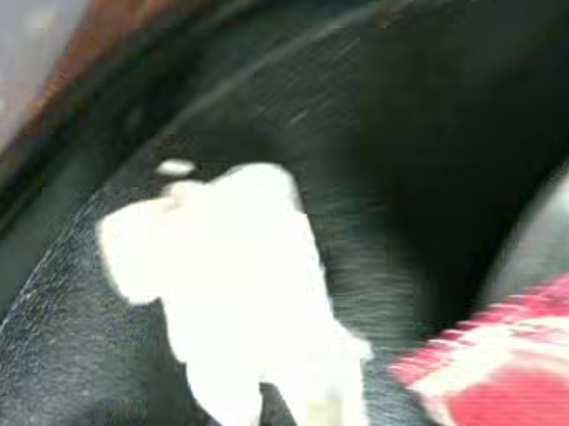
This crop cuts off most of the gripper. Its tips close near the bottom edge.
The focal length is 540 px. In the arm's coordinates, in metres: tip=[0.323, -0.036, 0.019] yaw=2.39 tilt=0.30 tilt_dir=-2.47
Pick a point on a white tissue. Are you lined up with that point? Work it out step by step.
White tissue: pixel (208, 247)
Where the gripper would land: (243, 336)
Gap right in the picture ≈ -0.008 m
Gap up in the picture ≈ 0.024 m
Picture right, in the arm's axes = (cos(yaw), sin(yaw)) = (cos(2.39), sin(2.39)) = (-0.731, 0.683)
Picture up, in the arm's axes = (-sin(yaw), cos(yaw)) = (-0.683, -0.731)
Move = gap right × picture right + gap up × picture up = -0.008 × (-0.731, 0.683) + 0.024 × (-0.683, -0.731) = (-0.011, -0.023) m
Goal = tip + move = (0.323, -0.036) + (-0.011, -0.023) = (0.312, -0.059) m
Length of the move = √((-0.011)² + (-0.023)²) = 0.025 m
Lined up (within 0.02 m)? 0.025 ≥ 0.02, so no
